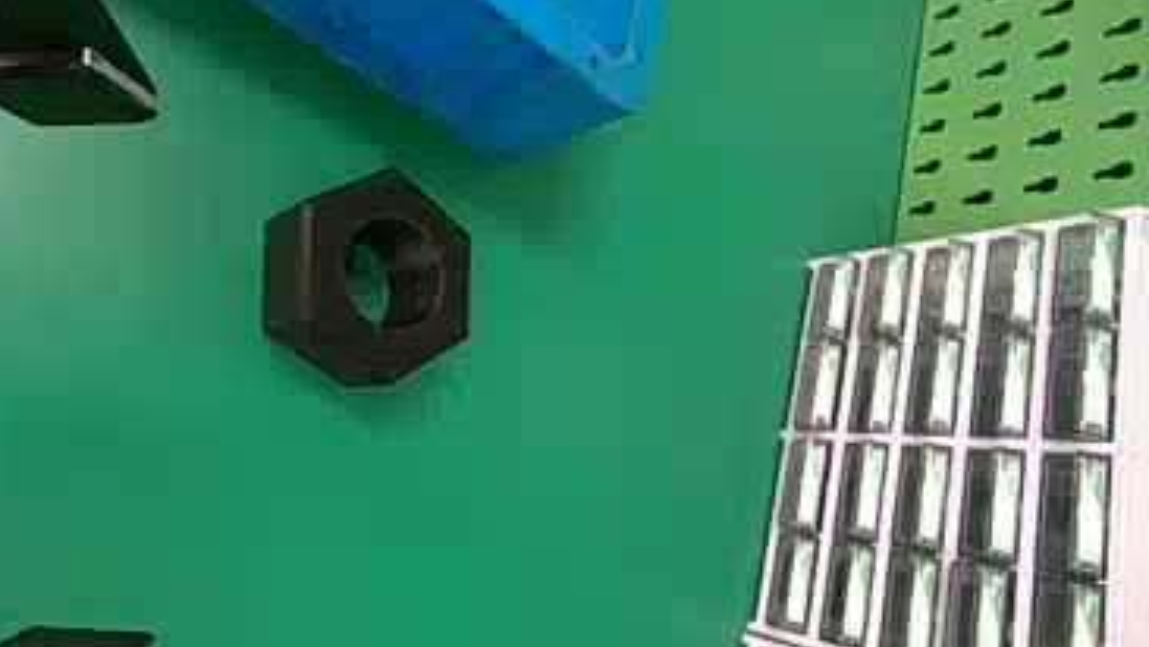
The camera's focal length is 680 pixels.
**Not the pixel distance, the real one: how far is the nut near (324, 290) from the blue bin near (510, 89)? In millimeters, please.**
Approximately 135 millimeters.

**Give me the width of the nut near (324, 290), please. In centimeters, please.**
Approximately 9.2 centimeters.

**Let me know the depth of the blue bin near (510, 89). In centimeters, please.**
Approximately 32.2 centimeters.

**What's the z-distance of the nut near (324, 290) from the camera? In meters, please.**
Approximately 0.278 meters.

